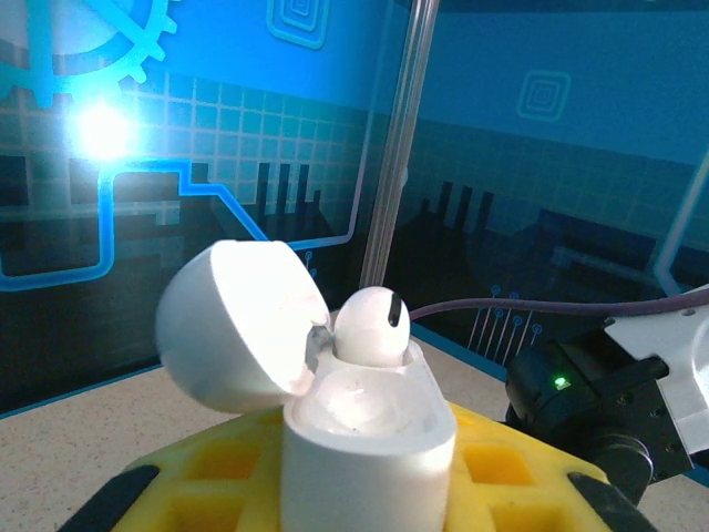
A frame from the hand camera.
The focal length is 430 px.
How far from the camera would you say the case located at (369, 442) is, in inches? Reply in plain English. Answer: Maybe 2.1 in.
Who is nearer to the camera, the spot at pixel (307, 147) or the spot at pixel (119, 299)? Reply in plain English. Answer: The spot at pixel (119, 299) is closer to the camera.
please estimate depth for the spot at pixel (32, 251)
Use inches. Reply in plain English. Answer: 18.9 in.
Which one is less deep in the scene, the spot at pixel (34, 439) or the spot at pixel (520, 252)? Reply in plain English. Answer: The spot at pixel (34, 439), I think.
